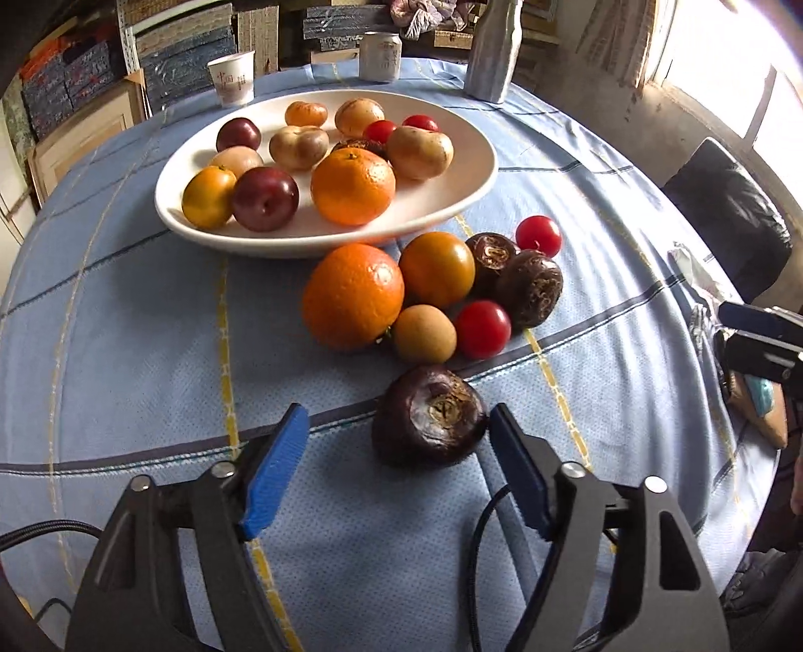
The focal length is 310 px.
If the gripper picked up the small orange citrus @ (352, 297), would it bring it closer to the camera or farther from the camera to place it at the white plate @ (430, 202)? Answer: Farther.
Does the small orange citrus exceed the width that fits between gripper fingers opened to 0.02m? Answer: Yes.
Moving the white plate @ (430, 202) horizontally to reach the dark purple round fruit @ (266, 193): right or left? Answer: Left.
